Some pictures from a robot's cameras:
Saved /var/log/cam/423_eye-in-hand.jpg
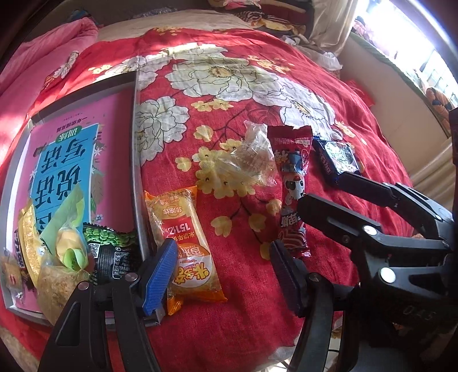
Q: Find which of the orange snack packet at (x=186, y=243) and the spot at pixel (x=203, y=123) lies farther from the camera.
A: the spot at pixel (x=203, y=123)
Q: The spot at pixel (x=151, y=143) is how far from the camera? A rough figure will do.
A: 17 cm
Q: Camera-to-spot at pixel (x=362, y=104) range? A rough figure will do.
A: 26 cm
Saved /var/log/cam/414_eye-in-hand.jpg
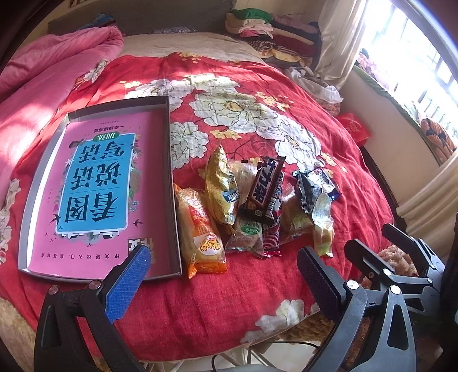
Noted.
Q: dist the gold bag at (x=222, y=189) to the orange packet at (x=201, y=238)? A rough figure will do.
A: 6 cm
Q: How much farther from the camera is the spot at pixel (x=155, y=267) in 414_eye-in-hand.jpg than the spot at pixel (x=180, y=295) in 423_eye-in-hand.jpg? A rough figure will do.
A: 6 cm
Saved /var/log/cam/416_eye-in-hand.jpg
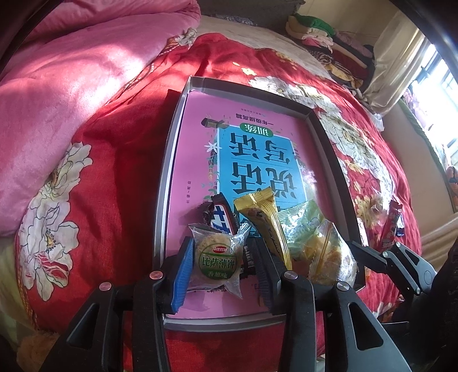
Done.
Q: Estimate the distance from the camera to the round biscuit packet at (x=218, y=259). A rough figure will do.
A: 10 cm
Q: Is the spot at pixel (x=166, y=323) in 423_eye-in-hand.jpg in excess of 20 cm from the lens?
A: no
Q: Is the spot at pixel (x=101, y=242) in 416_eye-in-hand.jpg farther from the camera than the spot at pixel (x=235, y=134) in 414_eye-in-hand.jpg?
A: no
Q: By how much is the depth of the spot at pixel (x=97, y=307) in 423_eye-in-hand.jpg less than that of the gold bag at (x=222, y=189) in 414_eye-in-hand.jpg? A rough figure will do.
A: 14 cm
